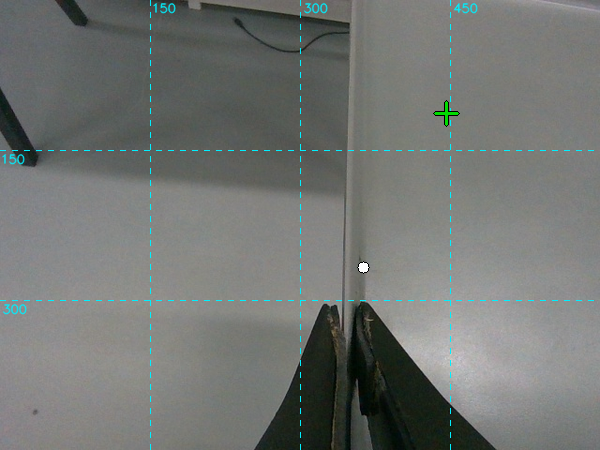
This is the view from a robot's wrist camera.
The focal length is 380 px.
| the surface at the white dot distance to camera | 119 millimeters. |
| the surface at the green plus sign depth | 147 millimeters. |
